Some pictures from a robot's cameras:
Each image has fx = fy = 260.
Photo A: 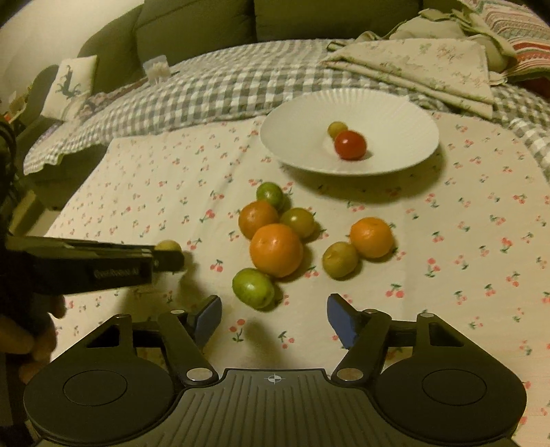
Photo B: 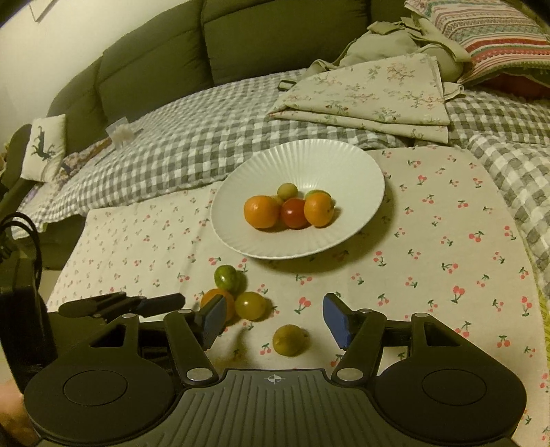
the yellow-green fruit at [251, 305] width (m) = 0.03
